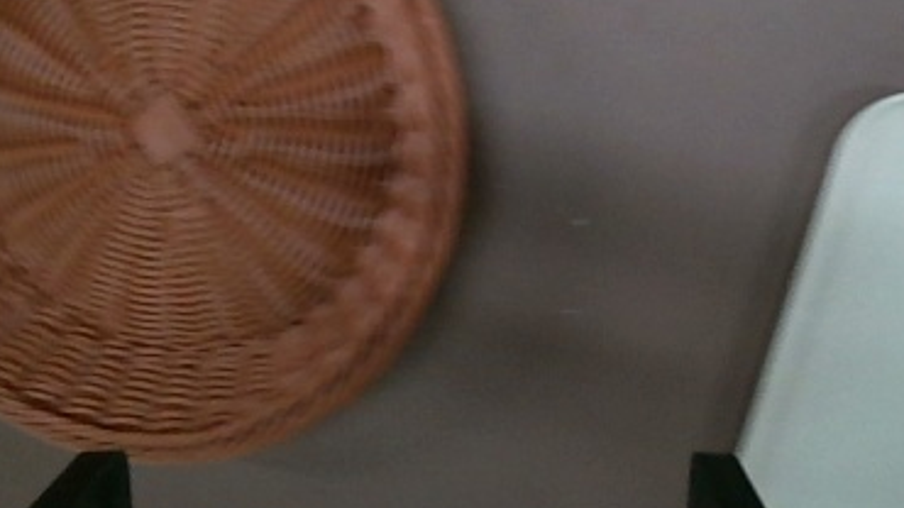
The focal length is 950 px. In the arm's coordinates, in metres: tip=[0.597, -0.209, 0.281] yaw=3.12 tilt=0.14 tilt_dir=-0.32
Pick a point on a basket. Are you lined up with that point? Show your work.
Basket: at (142, 111)
Going straight down, the gripper lands at: (542, 199)
Gap right in the image ≈ -0.186 m
Gap up in the image ≈ 0.043 m
Image right, in the arm's axes = (cos(yaw), sin(yaw)) = (cos(3.12), sin(3.12)) = (-1.000, 0.022)
Image up, in the arm's axes = (-sin(yaw), cos(yaw)) = (-0.022, -1.000)
Move = gap right × image right + gap up × image up = -0.186 × (-1.000, 0.022) + 0.043 × (-0.022, -1.000) = (0.185, -0.047) m
New position = tip + move = (0.597, -0.209) + (0.185, -0.047) = (0.782, -0.256) m
Length of the move = √(0.185² + (-0.047)²) = 0.191 m
Lined up (within 0.02 m)? 0.191 ≥ 0.02, so no
